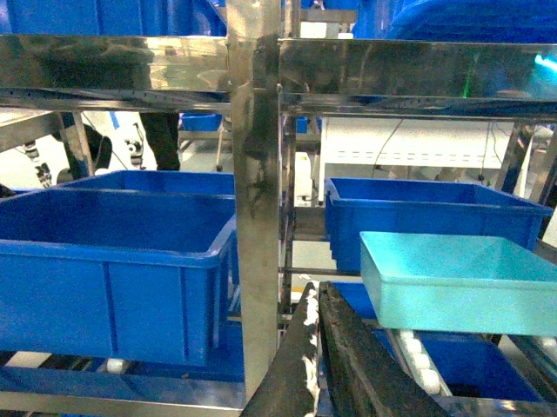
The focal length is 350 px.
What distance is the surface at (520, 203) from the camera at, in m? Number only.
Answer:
0.858
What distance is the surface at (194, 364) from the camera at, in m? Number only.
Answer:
0.485
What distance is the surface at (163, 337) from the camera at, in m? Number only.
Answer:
0.471
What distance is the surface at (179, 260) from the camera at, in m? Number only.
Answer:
0.422
